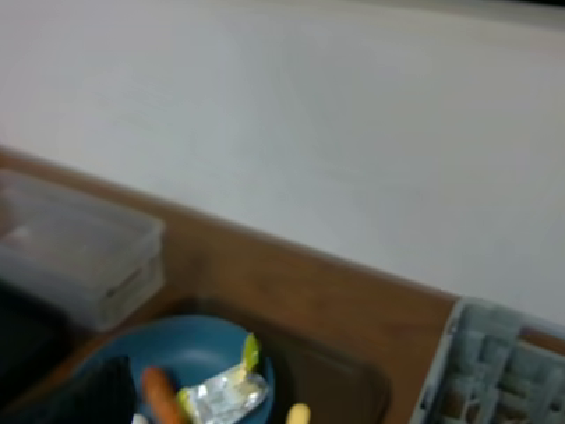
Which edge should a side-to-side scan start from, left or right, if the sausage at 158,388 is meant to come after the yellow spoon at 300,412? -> right
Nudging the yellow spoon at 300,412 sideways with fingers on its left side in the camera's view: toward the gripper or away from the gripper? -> toward the gripper
